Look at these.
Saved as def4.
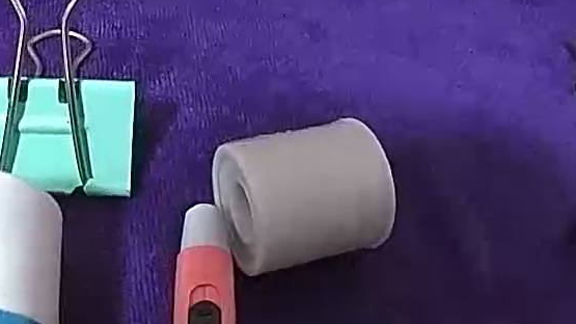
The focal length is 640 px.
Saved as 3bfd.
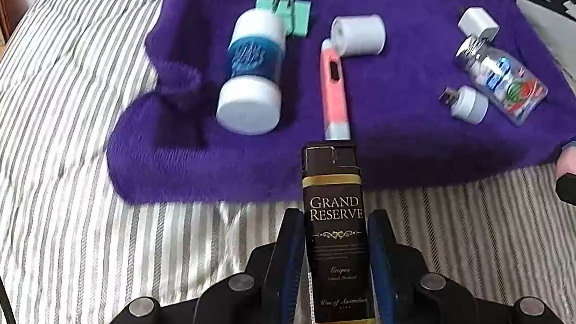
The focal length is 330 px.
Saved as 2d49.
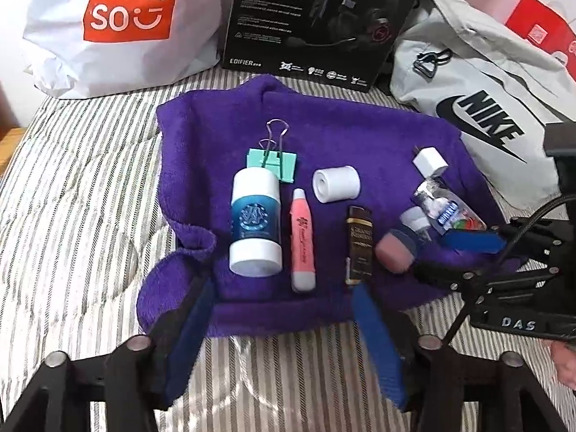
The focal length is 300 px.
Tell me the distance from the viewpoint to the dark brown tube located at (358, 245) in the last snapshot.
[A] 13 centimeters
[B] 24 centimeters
[B]
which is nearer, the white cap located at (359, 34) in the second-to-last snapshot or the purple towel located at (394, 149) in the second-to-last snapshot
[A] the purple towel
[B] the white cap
[A]
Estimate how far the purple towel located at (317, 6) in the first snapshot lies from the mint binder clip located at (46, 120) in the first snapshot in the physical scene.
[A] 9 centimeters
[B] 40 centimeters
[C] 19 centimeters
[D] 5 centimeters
[A]
